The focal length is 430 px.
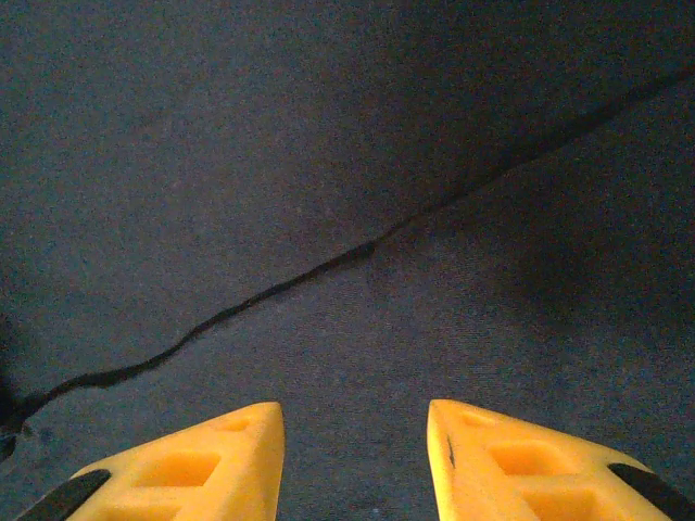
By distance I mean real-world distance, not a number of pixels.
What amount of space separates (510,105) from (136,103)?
5.77 inches

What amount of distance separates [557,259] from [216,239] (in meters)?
0.12

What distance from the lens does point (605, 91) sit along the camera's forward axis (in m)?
0.10

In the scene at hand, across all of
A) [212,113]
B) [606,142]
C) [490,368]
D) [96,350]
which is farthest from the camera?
[96,350]

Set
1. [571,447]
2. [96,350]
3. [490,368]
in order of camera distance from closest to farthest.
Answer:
1. [571,447]
2. [490,368]
3. [96,350]

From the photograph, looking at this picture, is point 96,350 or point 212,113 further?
point 96,350

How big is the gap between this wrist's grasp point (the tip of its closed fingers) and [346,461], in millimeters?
75

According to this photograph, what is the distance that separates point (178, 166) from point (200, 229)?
27 millimetres

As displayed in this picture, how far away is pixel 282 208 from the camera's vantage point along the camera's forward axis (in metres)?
0.15

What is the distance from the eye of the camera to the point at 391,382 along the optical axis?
0.471ft

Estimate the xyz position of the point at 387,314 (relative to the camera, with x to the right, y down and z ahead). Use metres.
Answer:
(0.012, 0.018, 0.140)

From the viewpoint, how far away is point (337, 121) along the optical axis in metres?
0.14

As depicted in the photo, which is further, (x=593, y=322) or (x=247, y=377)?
(x=247, y=377)

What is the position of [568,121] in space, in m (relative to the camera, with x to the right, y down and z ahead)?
(0.057, -0.036, 0.109)

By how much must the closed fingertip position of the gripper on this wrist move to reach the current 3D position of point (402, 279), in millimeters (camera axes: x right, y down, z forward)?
(15, -29, 43)

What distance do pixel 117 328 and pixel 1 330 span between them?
10.8 centimetres

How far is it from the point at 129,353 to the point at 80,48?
0.455 feet

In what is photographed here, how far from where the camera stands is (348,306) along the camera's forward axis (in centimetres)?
14.6

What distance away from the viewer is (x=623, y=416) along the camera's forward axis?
11.4 centimetres

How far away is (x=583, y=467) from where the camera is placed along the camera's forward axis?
0.204ft

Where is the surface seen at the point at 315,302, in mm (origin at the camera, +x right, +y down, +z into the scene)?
(-13, 15, 152)

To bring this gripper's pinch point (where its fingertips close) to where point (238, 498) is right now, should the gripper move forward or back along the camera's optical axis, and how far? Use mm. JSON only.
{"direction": "back", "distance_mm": 34}

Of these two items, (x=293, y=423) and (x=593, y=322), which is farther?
(x=293, y=423)

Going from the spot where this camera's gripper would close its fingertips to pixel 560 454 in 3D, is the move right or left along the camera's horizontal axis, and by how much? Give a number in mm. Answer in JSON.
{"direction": "right", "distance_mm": 32}

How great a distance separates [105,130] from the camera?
0.18 meters

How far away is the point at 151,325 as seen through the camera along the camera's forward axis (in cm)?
19.2

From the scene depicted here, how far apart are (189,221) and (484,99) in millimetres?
120
